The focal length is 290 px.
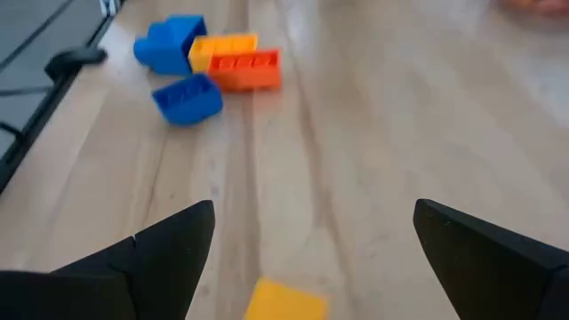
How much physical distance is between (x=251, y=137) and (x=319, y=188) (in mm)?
71

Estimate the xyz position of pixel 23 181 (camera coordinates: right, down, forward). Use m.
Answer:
(-0.195, 0.014, 0.212)

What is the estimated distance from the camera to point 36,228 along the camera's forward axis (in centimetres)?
18.6

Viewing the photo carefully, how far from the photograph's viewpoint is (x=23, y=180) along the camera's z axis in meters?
0.214

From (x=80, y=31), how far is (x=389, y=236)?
437 mm

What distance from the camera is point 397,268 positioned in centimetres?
15.6

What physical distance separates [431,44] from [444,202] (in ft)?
0.640

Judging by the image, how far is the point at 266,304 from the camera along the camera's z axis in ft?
0.394

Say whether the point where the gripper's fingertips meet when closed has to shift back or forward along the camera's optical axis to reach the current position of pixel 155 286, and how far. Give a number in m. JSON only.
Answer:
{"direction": "back", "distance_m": 0.041}

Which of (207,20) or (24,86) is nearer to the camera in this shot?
(24,86)

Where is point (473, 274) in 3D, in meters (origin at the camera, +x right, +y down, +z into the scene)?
(0.050, 0.030, 0.077)

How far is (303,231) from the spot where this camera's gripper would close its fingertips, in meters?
0.069

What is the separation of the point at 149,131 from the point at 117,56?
146mm

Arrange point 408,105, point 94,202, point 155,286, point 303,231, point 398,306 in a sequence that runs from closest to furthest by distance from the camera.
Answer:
1. point 155,286
2. point 398,306
3. point 303,231
4. point 94,202
5. point 408,105

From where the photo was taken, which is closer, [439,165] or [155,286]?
[155,286]

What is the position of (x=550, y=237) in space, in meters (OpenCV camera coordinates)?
(0.150, 0.042, 0.162)

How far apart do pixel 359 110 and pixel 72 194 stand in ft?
0.739

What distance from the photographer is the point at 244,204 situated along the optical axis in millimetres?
188

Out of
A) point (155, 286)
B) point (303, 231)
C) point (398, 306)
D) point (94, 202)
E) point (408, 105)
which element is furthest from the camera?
point (408, 105)

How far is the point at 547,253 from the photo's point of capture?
0.207 feet

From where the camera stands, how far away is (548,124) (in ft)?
0.711

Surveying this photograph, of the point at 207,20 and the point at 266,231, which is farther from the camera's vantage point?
the point at 207,20

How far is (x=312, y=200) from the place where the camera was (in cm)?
18.7

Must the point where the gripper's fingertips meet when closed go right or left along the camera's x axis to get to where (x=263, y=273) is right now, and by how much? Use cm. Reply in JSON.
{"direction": "left", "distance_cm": 2.3}

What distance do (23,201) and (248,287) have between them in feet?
0.575

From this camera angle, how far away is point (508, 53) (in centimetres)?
27.9

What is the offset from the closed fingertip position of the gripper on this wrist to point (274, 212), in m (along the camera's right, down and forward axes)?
(-0.018, 0.013, 0.074)
